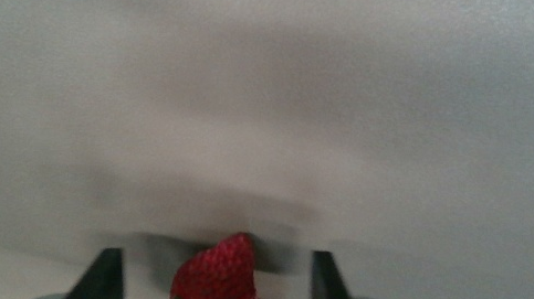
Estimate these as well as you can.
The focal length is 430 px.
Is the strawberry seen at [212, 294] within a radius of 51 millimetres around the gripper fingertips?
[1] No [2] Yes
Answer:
2
